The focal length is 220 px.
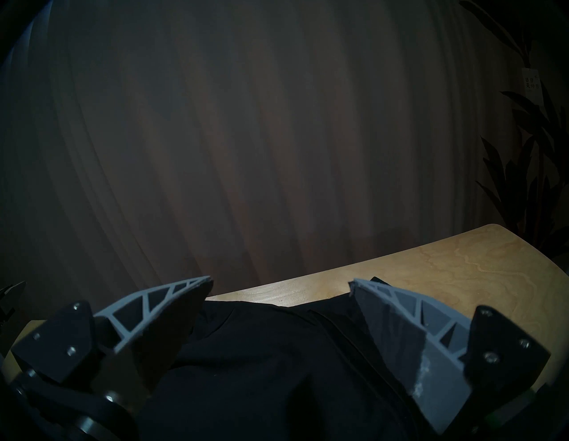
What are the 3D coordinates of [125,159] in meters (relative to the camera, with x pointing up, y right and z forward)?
(0.238, -0.624, 0.796)

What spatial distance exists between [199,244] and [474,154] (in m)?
1.25

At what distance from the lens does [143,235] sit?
92.5 centimetres

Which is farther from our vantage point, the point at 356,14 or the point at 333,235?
the point at 333,235

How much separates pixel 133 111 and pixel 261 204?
1.979 ft

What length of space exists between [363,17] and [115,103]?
0.94 meters

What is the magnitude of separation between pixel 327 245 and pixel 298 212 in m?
0.20

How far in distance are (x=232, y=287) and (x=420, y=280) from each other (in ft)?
2.98

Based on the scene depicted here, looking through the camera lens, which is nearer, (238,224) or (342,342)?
(342,342)

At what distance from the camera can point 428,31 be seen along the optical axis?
0.60 meters

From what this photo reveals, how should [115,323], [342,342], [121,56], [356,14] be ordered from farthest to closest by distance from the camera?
[121,56]
[356,14]
[342,342]
[115,323]

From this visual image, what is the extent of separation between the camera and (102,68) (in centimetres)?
65.2

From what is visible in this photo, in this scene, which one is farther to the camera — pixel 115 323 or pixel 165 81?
pixel 165 81

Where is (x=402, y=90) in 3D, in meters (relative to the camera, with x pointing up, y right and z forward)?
(0.456, 0.428, 0.692)

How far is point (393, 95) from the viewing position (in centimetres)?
70.0

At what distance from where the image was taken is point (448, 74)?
65.9 centimetres

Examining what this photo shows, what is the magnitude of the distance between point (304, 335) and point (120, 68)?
102.3 centimetres

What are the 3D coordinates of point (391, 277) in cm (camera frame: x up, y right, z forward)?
(-8.8, 16.6, 31.4)

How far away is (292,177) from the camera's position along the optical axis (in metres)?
0.83

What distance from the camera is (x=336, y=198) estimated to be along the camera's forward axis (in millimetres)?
857

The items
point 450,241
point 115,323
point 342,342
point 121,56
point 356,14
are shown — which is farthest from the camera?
point 121,56

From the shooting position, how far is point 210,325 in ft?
1.03

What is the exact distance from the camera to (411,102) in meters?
0.71
